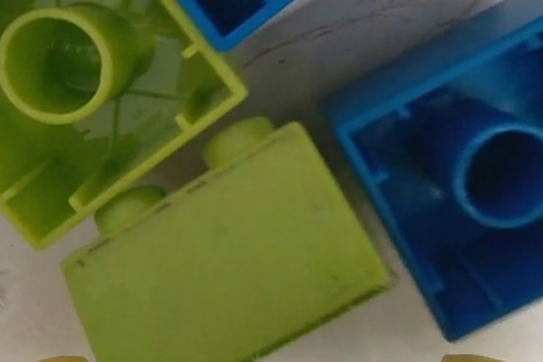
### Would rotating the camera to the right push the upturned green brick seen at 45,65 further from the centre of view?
yes

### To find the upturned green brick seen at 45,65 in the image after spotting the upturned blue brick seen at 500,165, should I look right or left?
left

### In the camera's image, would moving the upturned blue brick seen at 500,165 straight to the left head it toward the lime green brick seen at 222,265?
yes

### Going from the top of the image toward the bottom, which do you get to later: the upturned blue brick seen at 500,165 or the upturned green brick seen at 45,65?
the upturned blue brick

